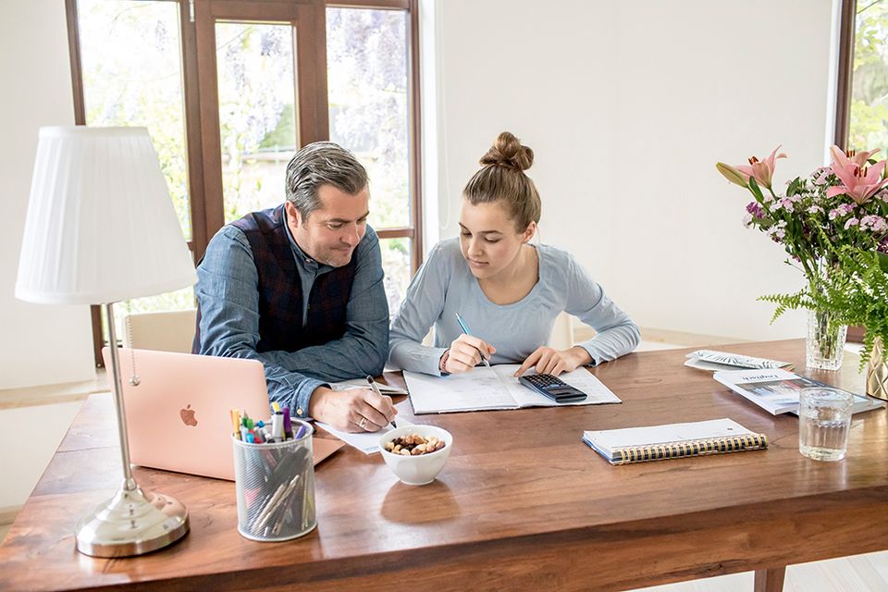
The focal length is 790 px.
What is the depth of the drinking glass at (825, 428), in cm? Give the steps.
Edges: (825, 387), (825, 461)
Real size ≈ 13.4 cm
Size in pixels = 461 - 387 = 74 px
Distance = focal length * real size / size in pixels = 790 * 13.4 / 74 = 143.1 cm
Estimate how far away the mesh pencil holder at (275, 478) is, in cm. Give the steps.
Edges: (274, 415), (279, 541)
Real size ≈ 17.9 cm
Size in pixels = sqrt((279 - 274)^2 + (541 - 415)^2) = 126 px
Distance = focal length * real size / size in pixels = 790 * 17.9 / 126 = 112.2 cm
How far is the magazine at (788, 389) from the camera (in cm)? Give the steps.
Edges: (713, 374), (883, 405)
Real size ≈ 38.3 cm
Size in pixels = sqrt((883 - 713)^2 + (405 - 374)^2) = 173 px
Distance = focal length * real size / size in pixels = 790 * 38.3 / 173 = 174.9 cm
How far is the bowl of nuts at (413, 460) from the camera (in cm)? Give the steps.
Edges: (379, 447), (452, 447)
Real size ≈ 11.9 cm
Size in pixels = 452 - 379 = 73 px
Distance = focal length * real size / size in pixels = 790 * 11.9 / 73 = 128.8 cm
